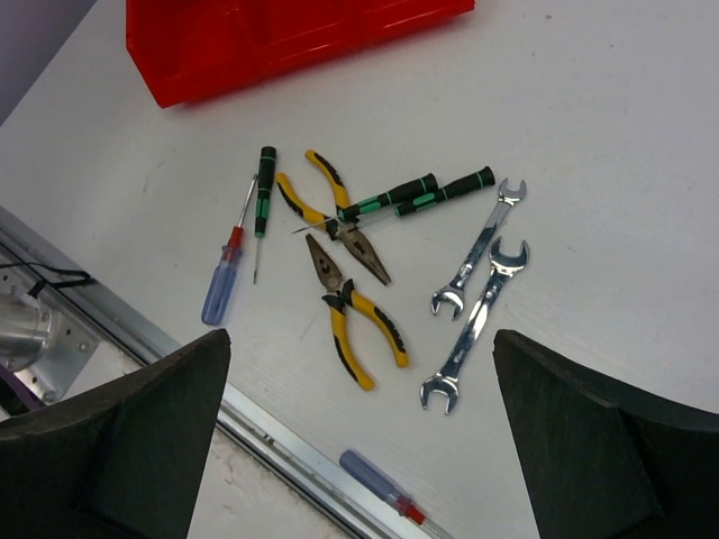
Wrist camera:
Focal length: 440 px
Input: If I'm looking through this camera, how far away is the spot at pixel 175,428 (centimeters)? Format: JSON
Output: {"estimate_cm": 11}
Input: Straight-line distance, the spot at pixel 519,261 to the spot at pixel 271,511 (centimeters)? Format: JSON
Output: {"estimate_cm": 31}
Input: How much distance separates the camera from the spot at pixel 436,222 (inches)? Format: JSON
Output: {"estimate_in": 17}
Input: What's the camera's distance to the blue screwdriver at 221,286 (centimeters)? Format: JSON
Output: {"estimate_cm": 44}
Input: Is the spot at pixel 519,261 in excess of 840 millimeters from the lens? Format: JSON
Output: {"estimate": false}
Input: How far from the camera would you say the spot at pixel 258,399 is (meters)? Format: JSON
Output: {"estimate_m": 0.42}
